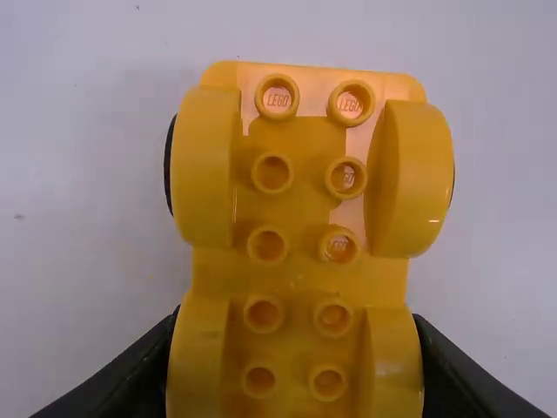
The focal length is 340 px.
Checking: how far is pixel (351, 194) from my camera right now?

approximately 2.9 in

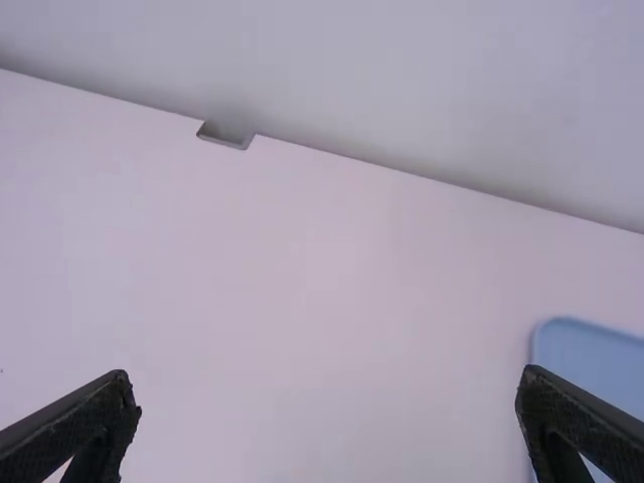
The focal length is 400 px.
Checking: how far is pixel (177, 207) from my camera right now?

approximately 15.8 in

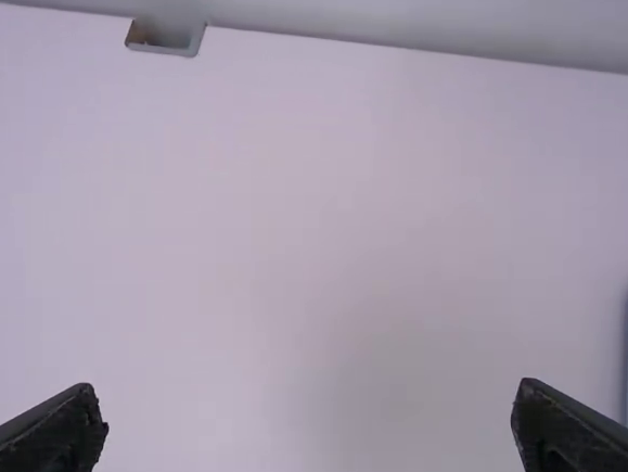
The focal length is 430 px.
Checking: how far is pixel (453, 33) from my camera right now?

approximately 13.1 in

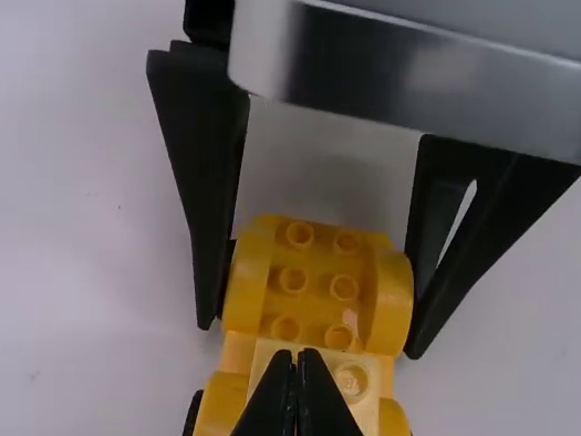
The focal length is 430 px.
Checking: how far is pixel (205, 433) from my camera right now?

approximately 4.1 in

